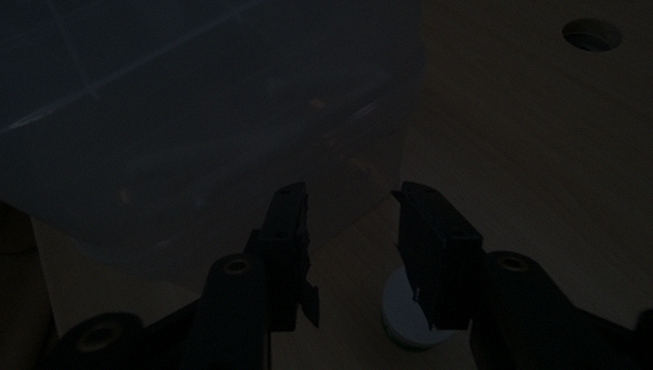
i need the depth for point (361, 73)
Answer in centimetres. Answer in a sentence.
It's about 15.1 cm away.
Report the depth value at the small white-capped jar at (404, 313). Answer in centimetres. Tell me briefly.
Maybe 16.4 cm.
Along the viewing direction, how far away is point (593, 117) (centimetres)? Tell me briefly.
About 27.1 cm.
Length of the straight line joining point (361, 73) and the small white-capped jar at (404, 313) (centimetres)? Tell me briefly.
Around 11.6 cm, point to point.
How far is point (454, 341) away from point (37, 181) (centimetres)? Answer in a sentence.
It's about 21.6 cm.
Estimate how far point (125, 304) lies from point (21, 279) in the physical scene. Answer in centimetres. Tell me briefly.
About 11.9 cm.
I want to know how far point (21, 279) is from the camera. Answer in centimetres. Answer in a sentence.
The depth is 27.9 cm.
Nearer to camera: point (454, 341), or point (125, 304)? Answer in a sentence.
Point (454, 341) is nearer.
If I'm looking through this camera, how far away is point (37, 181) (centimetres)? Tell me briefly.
About 10.1 cm from the camera.
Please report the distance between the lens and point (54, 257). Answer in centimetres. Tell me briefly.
Close to 26.7 cm.
